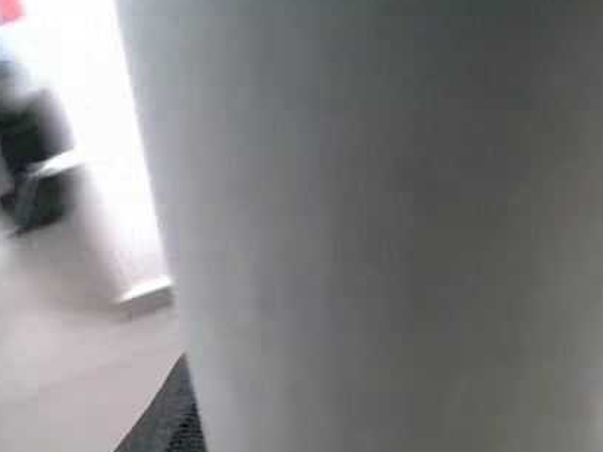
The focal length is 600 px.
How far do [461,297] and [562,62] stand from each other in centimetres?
1.7

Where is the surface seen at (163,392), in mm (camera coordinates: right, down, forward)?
(-16, 19, 68)

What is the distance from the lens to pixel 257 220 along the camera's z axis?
0.149 feet

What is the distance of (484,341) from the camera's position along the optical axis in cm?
4.5

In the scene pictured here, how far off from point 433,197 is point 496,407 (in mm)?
19

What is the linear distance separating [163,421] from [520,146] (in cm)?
4.6

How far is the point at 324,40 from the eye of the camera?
4.0 centimetres

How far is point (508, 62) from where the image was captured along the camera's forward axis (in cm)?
3.8

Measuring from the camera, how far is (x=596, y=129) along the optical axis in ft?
0.13

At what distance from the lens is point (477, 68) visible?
3.9 centimetres

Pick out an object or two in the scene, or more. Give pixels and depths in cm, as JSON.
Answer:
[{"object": "leg", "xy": [421, 259], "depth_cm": 4.3}]

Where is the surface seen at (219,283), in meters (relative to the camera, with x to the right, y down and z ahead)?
(-0.007, 0.005, 0.049)

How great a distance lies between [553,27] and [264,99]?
0.76 inches

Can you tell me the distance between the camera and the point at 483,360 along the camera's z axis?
4.6cm

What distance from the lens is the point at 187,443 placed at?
6.1 centimetres
